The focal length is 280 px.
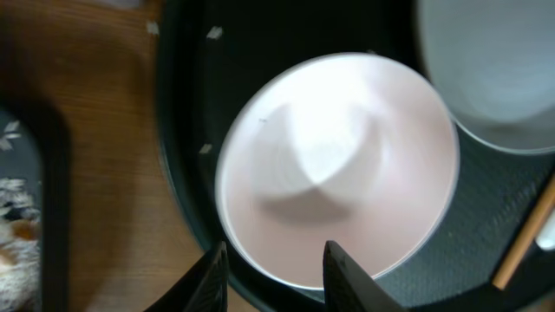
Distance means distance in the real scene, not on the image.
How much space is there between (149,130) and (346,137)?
0.115m

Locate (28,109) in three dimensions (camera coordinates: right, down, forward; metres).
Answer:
(-0.132, -0.025, 0.147)

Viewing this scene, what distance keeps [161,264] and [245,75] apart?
0.134m

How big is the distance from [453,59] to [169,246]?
8.53 inches

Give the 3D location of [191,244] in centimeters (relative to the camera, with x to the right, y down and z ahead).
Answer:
(-5.7, 5.8, 18.5)

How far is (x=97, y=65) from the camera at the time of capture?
147 millimetres

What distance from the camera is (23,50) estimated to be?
0.140 meters

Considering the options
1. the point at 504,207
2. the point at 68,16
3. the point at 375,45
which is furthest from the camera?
the point at 504,207

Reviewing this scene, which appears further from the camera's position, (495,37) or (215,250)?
(495,37)

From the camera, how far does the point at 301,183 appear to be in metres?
0.177

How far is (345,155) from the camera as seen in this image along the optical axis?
175 mm

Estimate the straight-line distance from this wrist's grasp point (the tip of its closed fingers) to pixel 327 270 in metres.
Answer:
0.018

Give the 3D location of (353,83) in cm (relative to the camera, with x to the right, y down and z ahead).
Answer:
(3.9, -3.8, 14.6)

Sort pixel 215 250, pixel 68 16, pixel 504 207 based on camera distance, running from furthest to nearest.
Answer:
pixel 504 207, pixel 68 16, pixel 215 250

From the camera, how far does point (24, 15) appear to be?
135 millimetres

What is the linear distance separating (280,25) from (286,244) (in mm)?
123

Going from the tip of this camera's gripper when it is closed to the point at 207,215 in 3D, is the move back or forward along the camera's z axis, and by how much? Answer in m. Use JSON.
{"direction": "forward", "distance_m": 0.073}

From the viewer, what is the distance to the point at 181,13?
134 millimetres

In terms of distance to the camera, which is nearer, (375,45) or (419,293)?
(375,45)

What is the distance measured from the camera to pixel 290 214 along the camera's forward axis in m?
0.174

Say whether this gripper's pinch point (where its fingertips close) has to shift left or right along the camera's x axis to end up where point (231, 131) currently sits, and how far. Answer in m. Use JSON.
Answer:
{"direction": "left", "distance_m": 0.026}

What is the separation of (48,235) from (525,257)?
354mm

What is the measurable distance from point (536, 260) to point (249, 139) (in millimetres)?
266

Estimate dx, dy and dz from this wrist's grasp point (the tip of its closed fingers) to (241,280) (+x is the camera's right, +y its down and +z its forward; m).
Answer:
(-0.022, 0.045, 0.083)

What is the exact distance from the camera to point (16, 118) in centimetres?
14.5

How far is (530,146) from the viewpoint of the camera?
18.4 centimetres

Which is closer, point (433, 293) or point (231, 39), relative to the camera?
point (231, 39)
